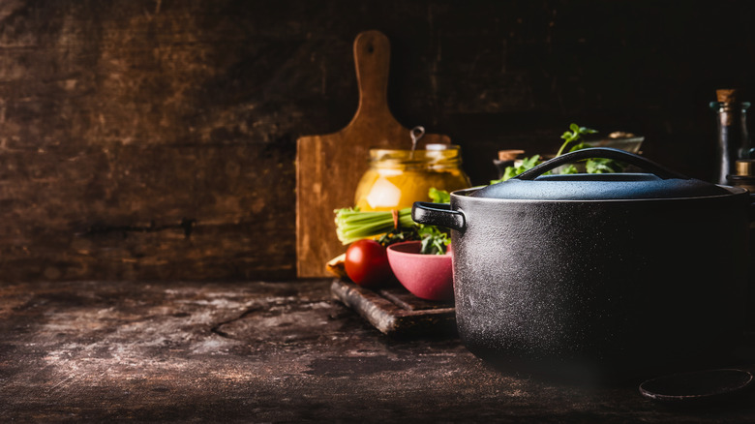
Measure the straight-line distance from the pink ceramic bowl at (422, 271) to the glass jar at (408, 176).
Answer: 24.4 centimeters
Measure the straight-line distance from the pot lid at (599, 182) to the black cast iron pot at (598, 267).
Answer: 6.7 centimeters
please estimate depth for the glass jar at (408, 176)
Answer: 124.1 centimeters
